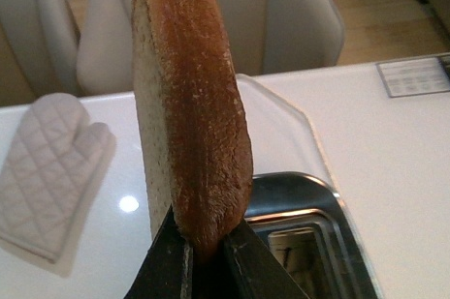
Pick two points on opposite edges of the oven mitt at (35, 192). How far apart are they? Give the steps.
Real size ≈ 24.8 cm
Endpoints: (9, 241), (84, 106)
Size in pixels = √((84 - 9)² + (241 - 106)²) = 154 px
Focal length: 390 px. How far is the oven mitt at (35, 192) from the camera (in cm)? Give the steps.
Depth = focal length × real size / size in pixels = 390 × 24.8 / 154 = 62.8 cm
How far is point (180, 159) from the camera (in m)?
0.08
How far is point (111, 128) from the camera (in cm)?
65.3
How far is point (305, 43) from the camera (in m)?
0.70
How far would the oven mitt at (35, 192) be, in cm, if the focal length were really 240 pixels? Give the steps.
Depth = focal length × real size / size in pixels = 240 × 24.8 / 154 = 38.6 cm
